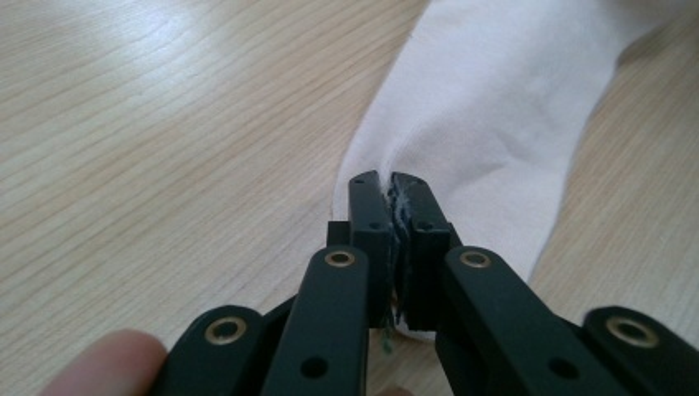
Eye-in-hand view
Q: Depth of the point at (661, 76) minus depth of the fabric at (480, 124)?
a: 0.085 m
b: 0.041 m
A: b
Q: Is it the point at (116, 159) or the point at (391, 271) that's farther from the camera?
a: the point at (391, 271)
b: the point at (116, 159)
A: b
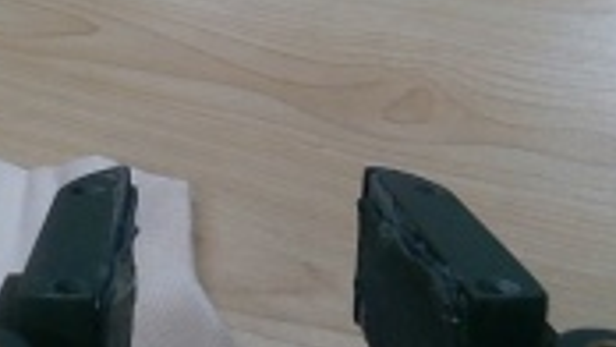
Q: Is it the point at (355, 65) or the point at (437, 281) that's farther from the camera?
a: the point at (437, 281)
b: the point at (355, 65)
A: b
